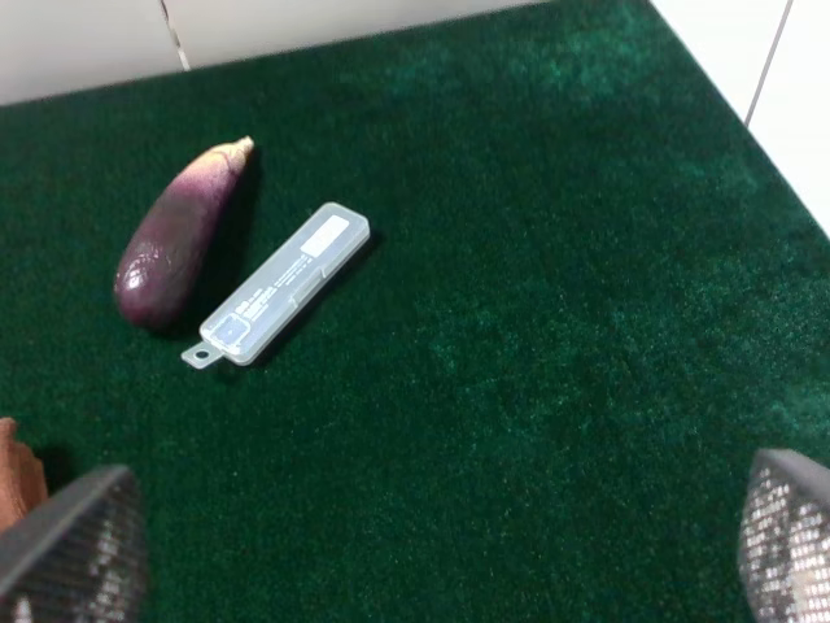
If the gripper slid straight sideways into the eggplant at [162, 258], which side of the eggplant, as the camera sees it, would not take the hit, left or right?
left
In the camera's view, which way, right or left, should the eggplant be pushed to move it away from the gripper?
left
